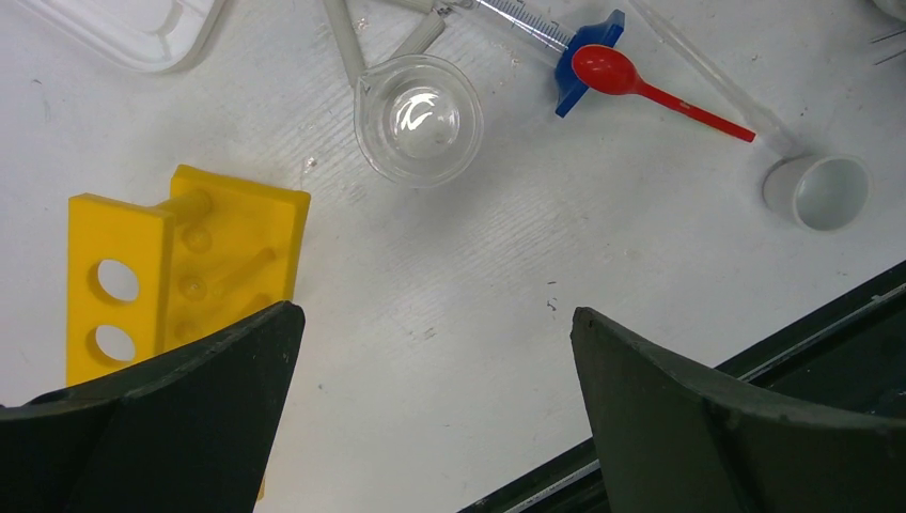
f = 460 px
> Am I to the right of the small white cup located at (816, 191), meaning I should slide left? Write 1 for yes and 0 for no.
0
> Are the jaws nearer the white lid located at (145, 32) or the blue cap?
the blue cap
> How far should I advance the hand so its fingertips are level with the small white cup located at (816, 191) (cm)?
about 12.5 cm
